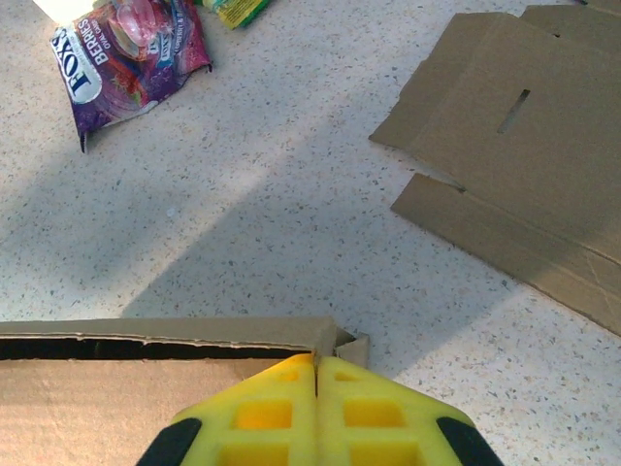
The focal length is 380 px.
Prompt: Along the approach direction, how far must the gripper still advance to reach the cardboard box at (x=509, y=109)?
Response: About 0.214 meters.

Prompt: Left or right of the claw is the cardboard box at (x=509, y=109)?
Response: Right.

Prompt: in the cam frame, jaws up or down toward the cardboard box at (x=509, y=109)
Response: Up.

